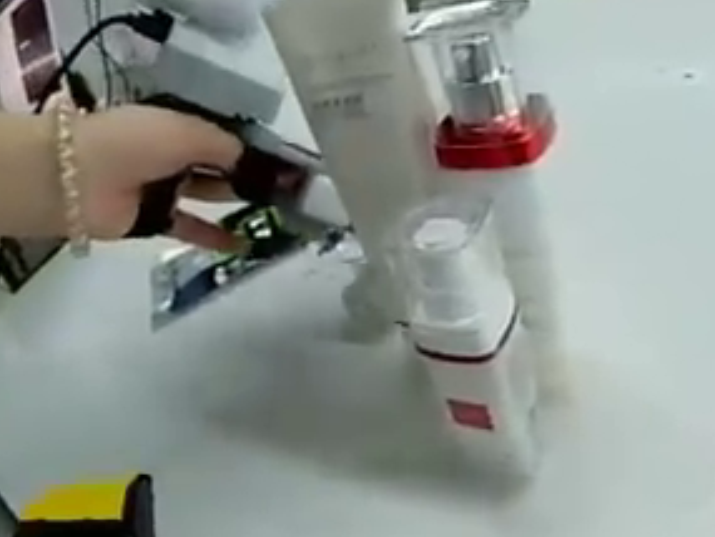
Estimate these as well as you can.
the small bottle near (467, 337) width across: 33 millimetres
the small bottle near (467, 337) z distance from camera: 152 millimetres
